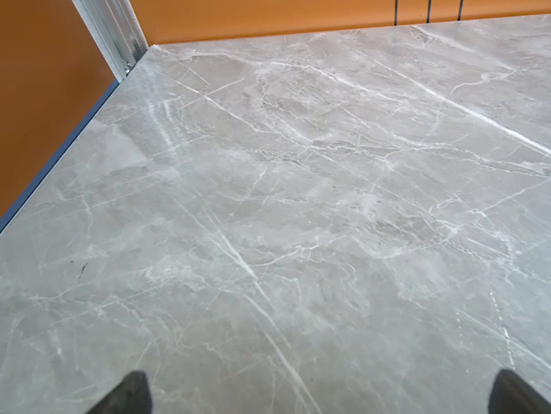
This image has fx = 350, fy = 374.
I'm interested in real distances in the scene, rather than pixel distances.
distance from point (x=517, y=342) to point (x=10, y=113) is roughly forty-two centimetres
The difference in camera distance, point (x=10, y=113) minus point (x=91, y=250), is ten centimetres.
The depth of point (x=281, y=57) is thirty-six centimetres.
